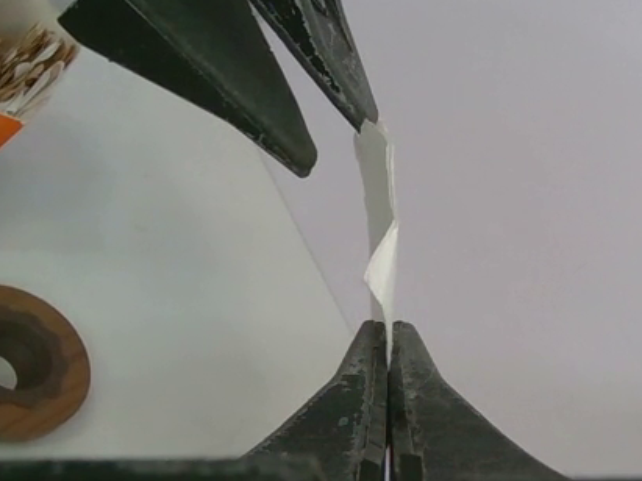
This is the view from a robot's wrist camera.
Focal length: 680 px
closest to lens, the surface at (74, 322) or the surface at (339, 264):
The surface at (74, 322)
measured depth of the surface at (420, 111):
74 cm
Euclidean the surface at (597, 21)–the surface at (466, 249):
26 cm
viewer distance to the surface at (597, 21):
64 cm
